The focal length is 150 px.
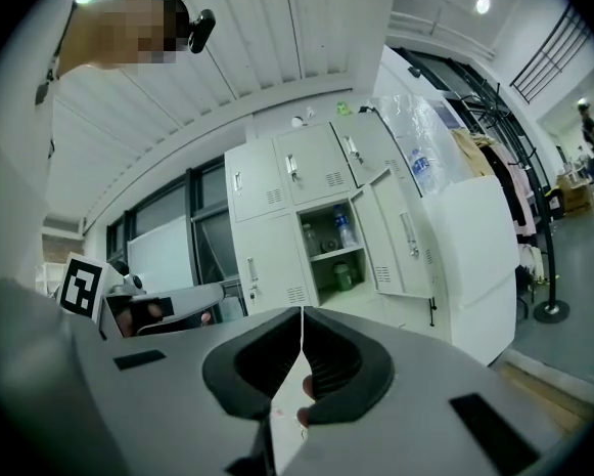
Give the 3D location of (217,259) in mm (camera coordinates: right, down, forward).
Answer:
(-937, 256, 1703)

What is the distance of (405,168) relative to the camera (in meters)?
0.606

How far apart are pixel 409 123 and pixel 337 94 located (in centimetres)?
108.8

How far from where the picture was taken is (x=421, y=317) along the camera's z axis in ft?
1.707

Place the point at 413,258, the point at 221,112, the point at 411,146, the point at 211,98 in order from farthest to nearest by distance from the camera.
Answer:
the point at 221,112, the point at 211,98, the point at 411,146, the point at 413,258

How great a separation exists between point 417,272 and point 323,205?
1.462 feet

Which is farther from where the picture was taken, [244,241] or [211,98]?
[211,98]

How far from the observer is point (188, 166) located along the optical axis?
5.352 feet

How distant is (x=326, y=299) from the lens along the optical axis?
69.9 centimetres

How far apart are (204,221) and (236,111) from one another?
128.2cm

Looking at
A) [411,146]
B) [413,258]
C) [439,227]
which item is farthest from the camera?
[411,146]

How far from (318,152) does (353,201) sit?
0.989 ft

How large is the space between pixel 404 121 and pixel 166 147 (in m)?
2.368

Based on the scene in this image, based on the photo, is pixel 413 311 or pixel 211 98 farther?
pixel 211 98

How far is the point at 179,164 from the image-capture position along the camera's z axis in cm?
153.4

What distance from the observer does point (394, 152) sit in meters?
0.622

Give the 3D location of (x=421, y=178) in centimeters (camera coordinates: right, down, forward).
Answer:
(58.0, -27.3, 57.0)

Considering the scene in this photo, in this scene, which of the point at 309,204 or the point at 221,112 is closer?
the point at 309,204

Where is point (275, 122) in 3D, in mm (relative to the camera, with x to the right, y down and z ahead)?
(-217, -1131, 1290)

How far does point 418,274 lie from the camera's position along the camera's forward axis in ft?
1.254

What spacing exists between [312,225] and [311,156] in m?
0.387

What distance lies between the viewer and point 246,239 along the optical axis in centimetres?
69.1

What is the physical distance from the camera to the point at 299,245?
65.0 centimetres
